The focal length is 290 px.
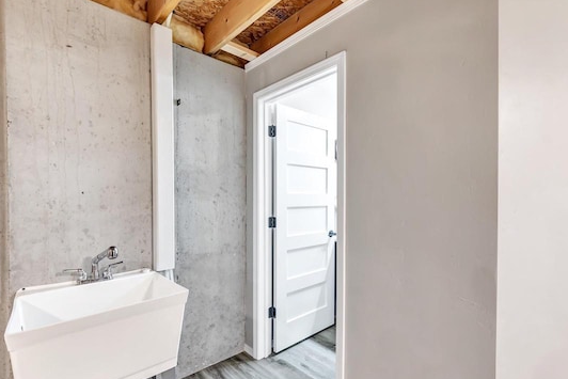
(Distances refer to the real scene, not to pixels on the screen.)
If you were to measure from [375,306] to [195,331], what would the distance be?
4.44 feet

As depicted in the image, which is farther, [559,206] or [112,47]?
[112,47]

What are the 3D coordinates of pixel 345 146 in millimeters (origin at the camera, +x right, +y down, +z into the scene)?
(356, -241, 1655)

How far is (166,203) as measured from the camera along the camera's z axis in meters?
1.89

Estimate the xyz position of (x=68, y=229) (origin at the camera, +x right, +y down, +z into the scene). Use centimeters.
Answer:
(-116, 22, 162)

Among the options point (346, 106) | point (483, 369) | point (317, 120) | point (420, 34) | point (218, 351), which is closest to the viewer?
point (483, 369)

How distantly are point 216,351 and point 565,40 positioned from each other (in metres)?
2.71

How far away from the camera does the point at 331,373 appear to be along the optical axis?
210 cm

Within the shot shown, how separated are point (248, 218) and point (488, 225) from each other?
1.72 meters

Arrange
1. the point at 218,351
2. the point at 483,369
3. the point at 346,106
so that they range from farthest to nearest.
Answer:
the point at 218,351, the point at 346,106, the point at 483,369

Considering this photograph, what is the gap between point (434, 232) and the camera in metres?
1.27

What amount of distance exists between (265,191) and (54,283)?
1.39 m

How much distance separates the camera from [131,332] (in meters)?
1.28

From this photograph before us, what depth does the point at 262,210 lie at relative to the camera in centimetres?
232

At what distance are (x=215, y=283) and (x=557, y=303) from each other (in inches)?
78.5

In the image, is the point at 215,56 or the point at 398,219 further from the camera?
the point at 215,56

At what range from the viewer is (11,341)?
3.31 ft

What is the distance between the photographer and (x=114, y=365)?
124cm

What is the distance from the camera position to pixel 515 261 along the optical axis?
3.53 feet

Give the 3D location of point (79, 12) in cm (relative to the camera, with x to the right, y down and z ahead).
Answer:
(-112, -97, 169)

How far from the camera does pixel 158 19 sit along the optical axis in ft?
6.16

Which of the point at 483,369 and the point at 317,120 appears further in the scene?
the point at 317,120

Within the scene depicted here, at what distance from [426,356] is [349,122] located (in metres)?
1.23
